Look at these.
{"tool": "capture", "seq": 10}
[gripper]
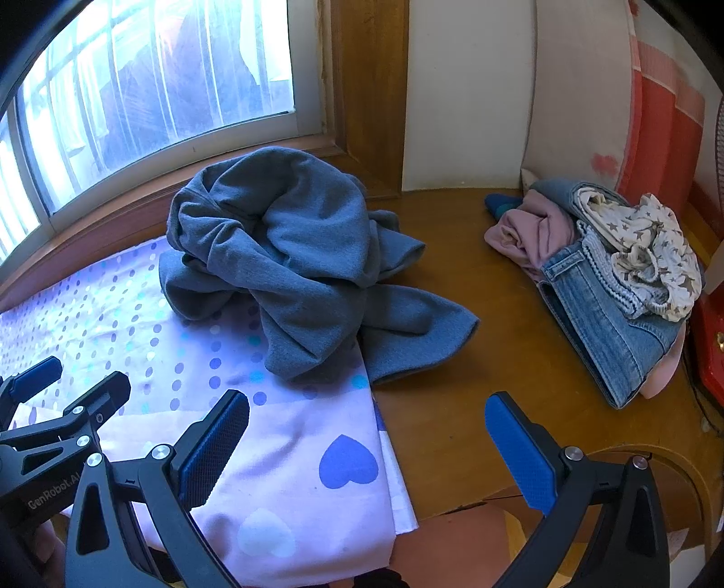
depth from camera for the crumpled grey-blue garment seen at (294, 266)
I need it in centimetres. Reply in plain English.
The crumpled grey-blue garment seen at (294, 266) lies at roughly 22.9 centimeters from the camera.

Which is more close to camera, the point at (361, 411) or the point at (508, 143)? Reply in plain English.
The nearer to the camera, of the point at (361, 411) and the point at (508, 143), is the point at (361, 411).

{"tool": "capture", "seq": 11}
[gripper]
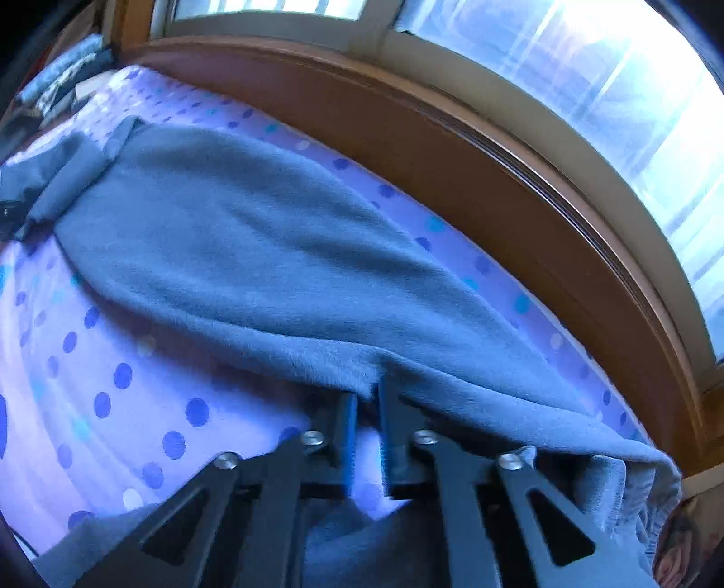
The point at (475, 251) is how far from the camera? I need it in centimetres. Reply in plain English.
The point at (475, 251) appears at a camera distance of 18.1 centimeters.

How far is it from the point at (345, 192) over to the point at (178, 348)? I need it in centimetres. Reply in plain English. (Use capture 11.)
A straight line from the point at (345, 192) to the point at (178, 348) would be 11.9 centimeters long.

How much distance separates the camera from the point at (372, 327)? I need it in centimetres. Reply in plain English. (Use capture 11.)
The scene depth at the point at (372, 327) is 12.1 centimeters.

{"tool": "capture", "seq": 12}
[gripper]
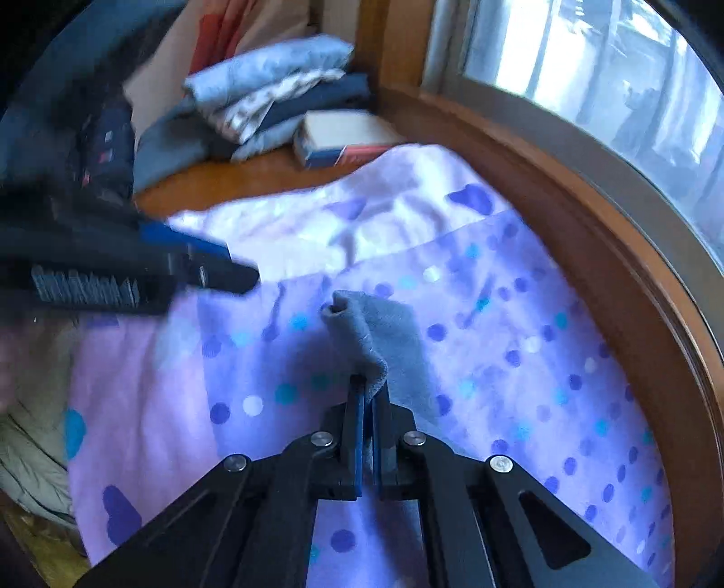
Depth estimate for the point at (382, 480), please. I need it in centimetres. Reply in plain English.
Seen from the camera, the point at (382, 480) lies at a depth of 6.7 centimeters.

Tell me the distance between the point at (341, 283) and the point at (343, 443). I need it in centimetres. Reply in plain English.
Straight-line distance, the point at (341, 283) to the point at (343, 443): 13.4 centimeters.

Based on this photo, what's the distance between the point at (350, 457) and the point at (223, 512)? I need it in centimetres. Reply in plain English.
Measured point to point, the point at (350, 457) and the point at (223, 512) are 4.1 centimeters apart.

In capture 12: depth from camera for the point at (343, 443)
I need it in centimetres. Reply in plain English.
The distance from the camera to the point at (343, 443) is 7.9 centimeters.

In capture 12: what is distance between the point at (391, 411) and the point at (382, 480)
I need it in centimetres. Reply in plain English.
In the real scene, the point at (391, 411) and the point at (382, 480) are separated by 3.1 centimeters, point to point.

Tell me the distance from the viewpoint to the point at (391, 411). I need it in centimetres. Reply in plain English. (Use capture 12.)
The point at (391, 411) lies at roughly 9.6 centimeters from the camera.

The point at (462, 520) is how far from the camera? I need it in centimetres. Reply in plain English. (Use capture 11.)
Along the camera's viewing axis, the point at (462, 520) is 4.5 centimeters out.

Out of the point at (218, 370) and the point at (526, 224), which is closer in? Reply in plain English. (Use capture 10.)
Comparing the point at (218, 370) with the point at (526, 224), the nearer to the camera is the point at (218, 370).

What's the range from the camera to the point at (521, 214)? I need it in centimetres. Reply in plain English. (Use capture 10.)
In camera coordinates, the point at (521, 214) has a depth of 31.6 centimeters.

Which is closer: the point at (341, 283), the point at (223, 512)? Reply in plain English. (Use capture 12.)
Between the point at (341, 283) and the point at (223, 512), the one more in the foreground is the point at (223, 512).

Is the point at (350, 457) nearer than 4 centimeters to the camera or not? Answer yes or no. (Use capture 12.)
no

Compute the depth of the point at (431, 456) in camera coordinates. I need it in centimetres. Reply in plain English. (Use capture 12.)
The point at (431, 456) appears at a camera distance of 7.0 centimeters.

